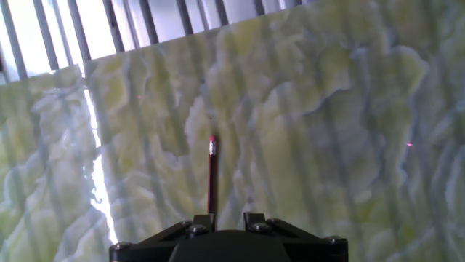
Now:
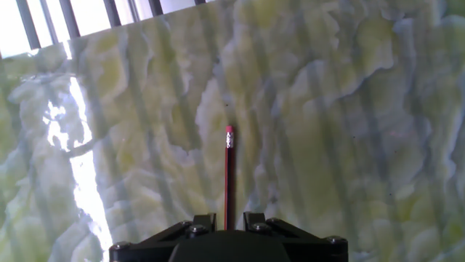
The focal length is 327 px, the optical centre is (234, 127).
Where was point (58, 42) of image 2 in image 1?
[73, 64]
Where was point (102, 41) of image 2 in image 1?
[108, 64]
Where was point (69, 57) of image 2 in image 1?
[81, 77]
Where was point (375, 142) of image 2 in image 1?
[336, 152]
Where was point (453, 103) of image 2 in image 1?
[403, 120]
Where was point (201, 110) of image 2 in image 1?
[189, 123]
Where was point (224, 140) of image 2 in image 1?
[208, 148]
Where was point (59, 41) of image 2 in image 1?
[74, 63]
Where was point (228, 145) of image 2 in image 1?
[211, 153]
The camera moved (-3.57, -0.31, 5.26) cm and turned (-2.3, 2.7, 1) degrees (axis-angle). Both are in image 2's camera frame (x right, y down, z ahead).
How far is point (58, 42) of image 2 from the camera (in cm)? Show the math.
Same point in image 1: (73, 64)
Lens distortion: small
With the camera's turn undone = (73, 64) rotated by (2.3, -2.7, -1) degrees = (51, 52)
Parallax in y = 52 − 42 = 10 px
Pixels from centre = 52 − 127 = -75 px
Depth = (focal length × move down − pixels from centre × move ahead) / parallax = (327 × (-0.31) − (-75) × 5.26) / 10 = (-101.37 − (-394.5)) / 10 = 293.13 / 10 = 29.3 cm
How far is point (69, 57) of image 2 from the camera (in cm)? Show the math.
Same point in image 1: (81, 77)
Lens distortion: small
With the camera's turn undone = (81, 77) rotated by (2.3, -2.7, -1) degrees = (60, 65)
Parallax in x = 60 − 69 = -9 px, too small to triangulate
Depth ≈ 30.3 cm
